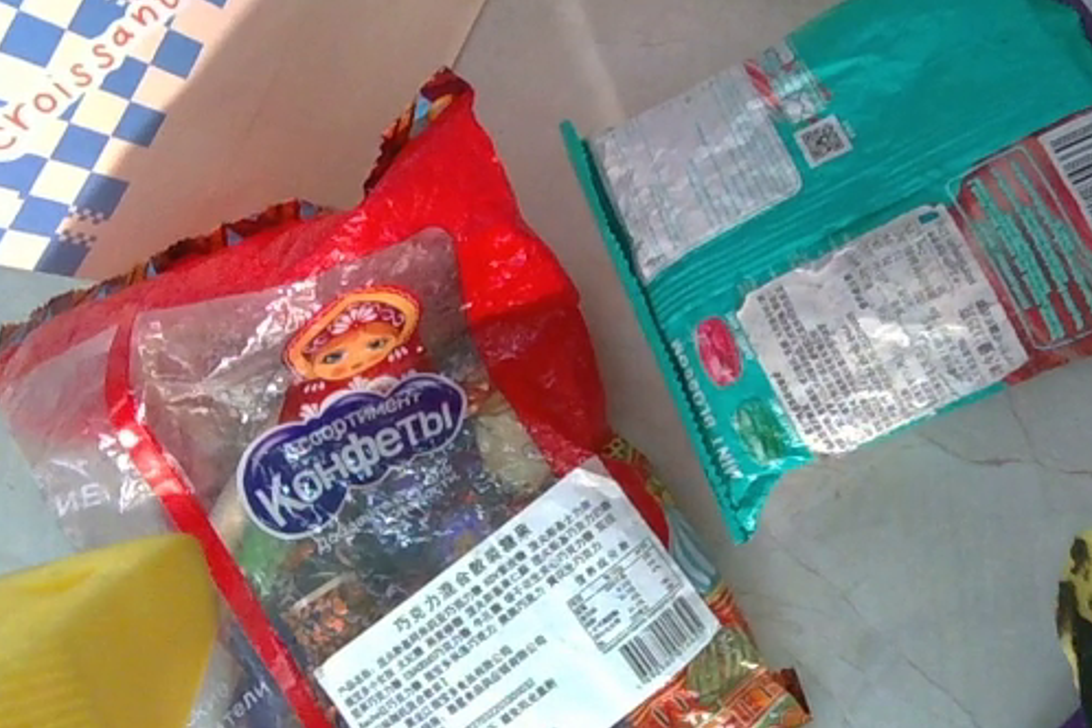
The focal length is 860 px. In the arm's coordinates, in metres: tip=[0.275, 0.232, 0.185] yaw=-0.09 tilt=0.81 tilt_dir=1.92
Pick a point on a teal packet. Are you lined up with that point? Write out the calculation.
Teal packet: pixel (893, 240)
Where the gripper would land if lowered straight down: (875, 513)
Offset right in the picture: about 0.016 m
Offset up in the picture: about 0.069 m
Picture right, in the arm's axes = (cos(yaw), sin(yaw)) = (cos(-0.09), sin(-0.09)) = (0.996, -0.090)
Picture up, in the arm's axes = (-sin(yaw), cos(yaw)) = (0.090, 0.996)
Move = offset right * picture right + offset up * picture up = 0.016 * (0.996, -0.090) + 0.069 * (0.090, 0.996) = (0.022, 0.067) m
Target = tip + move = (0.275, 0.232) + (0.022, 0.067) = (0.297, 0.299) m
Distance to move = sqrt(0.022^2 + 0.067^2) = 0.071 m
Lined up (within 0.02 m)? 0.071 >= 0.02, so no
